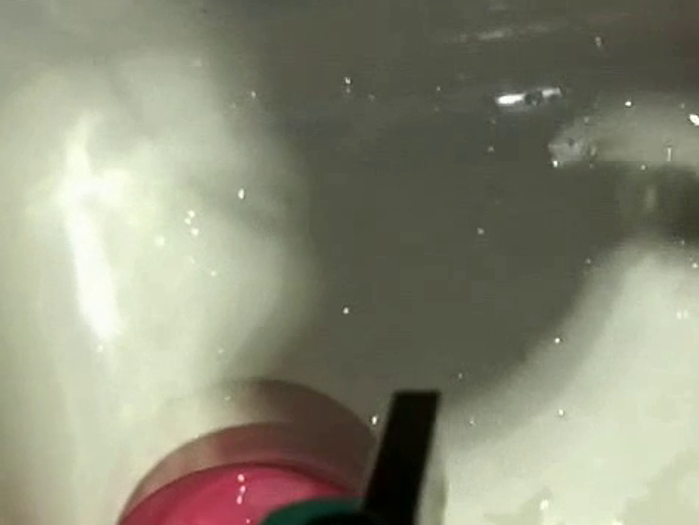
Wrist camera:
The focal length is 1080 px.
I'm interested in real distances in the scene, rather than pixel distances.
pixel <203, 507> / pixel <132, 9> distance: 192 mm.
lens-to-pixel <123, 163> distance: 443 mm.
camera range to pixel <90, 190>: 446 mm.
measured depth of pixel <9, 454>: 430 mm.
pixel <132, 9> depth: 426 mm.
pixel <293, 141> distance from viewpoint: 433 mm.
pixel <293, 141> / pixel <9, 454> distance: 159 mm.
